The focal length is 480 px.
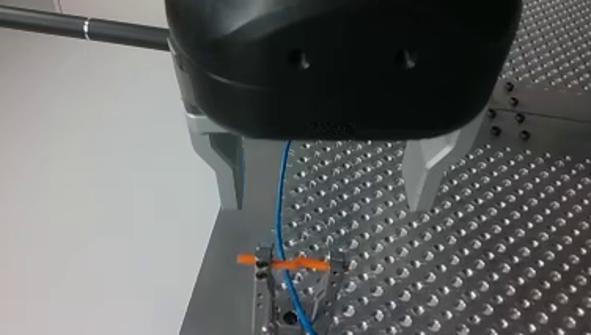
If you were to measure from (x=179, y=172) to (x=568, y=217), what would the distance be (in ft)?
3.31

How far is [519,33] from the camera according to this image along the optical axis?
668 mm

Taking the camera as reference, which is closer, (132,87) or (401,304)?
(401,304)

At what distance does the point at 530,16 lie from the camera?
71.2 centimetres

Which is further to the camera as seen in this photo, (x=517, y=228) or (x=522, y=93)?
(x=522, y=93)

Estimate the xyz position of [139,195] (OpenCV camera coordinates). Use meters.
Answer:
(-0.394, 0.071, 1.200)

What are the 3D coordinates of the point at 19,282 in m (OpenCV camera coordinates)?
(-0.581, 0.242, 1.002)

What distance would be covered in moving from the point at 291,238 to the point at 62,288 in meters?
0.81

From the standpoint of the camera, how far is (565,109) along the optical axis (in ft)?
1.79

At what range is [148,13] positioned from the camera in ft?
5.92

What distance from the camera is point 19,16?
65.1cm

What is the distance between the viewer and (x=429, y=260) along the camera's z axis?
0.38m

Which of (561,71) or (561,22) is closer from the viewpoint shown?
(561,71)

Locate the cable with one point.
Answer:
(282, 200)

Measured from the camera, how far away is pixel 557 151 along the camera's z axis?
488 millimetres

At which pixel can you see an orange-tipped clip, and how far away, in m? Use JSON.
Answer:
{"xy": [291, 263], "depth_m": 0.172}

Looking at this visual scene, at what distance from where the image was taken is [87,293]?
3.255ft

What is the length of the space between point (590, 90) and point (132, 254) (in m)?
0.92

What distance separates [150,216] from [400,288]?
0.91 metres
